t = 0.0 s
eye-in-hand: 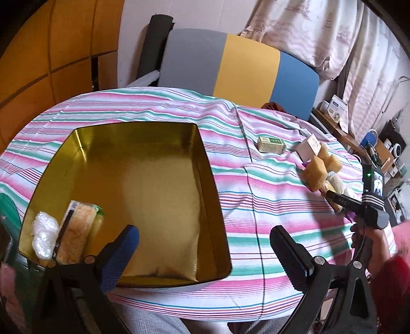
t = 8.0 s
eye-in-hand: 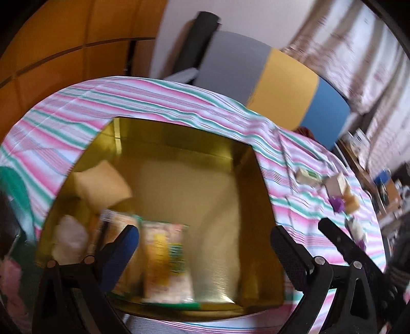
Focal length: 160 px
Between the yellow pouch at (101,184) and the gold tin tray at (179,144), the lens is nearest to the yellow pouch.
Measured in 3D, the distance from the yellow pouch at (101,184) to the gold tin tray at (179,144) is 16.9 cm.
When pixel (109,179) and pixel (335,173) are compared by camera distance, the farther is pixel (335,173).
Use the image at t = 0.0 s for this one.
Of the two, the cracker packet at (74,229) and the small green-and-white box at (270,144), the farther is the small green-and-white box.
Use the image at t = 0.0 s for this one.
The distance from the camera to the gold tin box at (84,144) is 27.2 cm.
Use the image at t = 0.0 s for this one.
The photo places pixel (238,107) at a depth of 49.9 cm.
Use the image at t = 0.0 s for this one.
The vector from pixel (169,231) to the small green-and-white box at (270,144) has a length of 30.7 cm.
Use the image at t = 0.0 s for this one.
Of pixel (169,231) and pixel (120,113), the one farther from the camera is pixel (120,113).
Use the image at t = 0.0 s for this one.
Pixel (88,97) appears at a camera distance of 43.8 cm.
